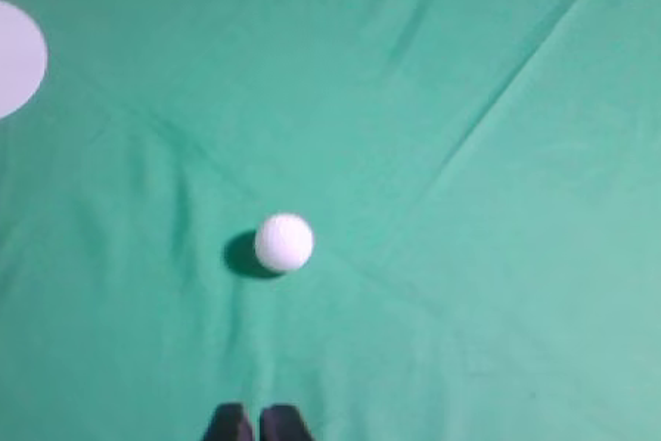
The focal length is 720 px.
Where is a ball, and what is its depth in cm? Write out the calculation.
Position in the image: (284, 238)
Edges: (255, 243), (313, 243)
Size in the image = 313 - 255 = 58 px
Physical size ≈ 4.1 cm
Depth = focal length * physical size / size in the image = 720 * 4.1 / 58 = 50.9 cm
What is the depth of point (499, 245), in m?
0.523
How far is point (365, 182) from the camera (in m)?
0.555
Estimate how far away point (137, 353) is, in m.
0.508
